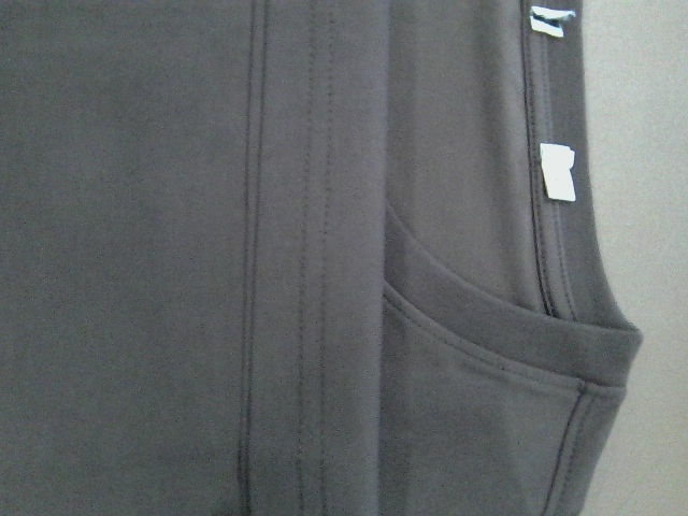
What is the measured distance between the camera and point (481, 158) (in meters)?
0.17

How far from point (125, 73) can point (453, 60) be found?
0.340 feet

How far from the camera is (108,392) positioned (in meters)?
0.14

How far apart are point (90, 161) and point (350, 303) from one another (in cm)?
8.5

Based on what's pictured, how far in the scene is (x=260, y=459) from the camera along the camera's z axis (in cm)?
13.9

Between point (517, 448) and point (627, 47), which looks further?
point (627, 47)

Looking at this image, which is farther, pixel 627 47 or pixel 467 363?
pixel 627 47

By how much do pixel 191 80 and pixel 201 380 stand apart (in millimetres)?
89

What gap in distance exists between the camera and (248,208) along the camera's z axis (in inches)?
5.79

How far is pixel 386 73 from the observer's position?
0.530 feet

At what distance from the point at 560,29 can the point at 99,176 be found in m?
0.16

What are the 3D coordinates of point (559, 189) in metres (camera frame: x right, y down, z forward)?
(0.072, -0.023, 0.168)

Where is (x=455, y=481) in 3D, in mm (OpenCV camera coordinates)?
(33, 68, 151)

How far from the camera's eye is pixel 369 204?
15.3 centimetres

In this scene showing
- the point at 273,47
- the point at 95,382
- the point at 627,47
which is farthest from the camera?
the point at 627,47

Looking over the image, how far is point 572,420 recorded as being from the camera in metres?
0.16

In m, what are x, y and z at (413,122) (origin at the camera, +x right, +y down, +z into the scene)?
(0.022, -0.044, 0.162)

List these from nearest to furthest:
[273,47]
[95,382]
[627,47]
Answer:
[95,382], [273,47], [627,47]

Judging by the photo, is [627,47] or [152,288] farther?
[627,47]

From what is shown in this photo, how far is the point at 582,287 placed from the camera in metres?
0.17

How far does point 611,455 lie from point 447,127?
0.393 ft

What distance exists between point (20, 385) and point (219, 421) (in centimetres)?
5.3

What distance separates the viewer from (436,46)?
0.545ft
